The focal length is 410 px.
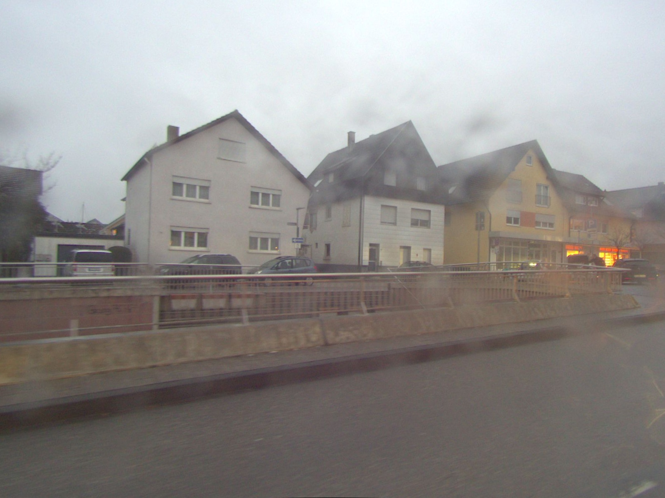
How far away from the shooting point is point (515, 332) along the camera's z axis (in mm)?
7236

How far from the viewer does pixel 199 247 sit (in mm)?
24194

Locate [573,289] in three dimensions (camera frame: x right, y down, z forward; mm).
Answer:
(5922, 945, 10030)

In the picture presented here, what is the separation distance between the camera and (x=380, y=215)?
3311cm

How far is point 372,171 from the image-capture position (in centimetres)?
3223

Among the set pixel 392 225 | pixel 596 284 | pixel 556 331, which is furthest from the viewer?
pixel 392 225

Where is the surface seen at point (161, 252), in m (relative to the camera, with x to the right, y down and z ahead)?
(-9.58, 0.21, 23.00)

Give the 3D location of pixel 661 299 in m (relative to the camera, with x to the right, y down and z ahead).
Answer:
(10.38, 1.51, 12.88)

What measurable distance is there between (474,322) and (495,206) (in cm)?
3256

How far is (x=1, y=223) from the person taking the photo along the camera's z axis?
2453 cm

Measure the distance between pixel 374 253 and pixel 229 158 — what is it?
13666mm

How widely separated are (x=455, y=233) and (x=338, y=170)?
13.3m

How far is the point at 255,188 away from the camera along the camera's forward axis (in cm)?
2637

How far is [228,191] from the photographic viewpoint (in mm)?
25229

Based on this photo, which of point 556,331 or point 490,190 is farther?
point 490,190

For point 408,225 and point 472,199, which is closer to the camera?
point 408,225

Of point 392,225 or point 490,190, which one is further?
point 490,190

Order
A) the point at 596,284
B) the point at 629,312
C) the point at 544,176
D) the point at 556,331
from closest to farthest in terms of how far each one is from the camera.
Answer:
the point at 556,331, the point at 629,312, the point at 596,284, the point at 544,176

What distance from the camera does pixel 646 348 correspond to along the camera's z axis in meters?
6.67

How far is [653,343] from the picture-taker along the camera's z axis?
23.0ft

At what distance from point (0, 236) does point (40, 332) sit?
18.1 metres

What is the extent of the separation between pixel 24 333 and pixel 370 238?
24.3 m

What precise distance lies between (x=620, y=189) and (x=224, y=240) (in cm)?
2566
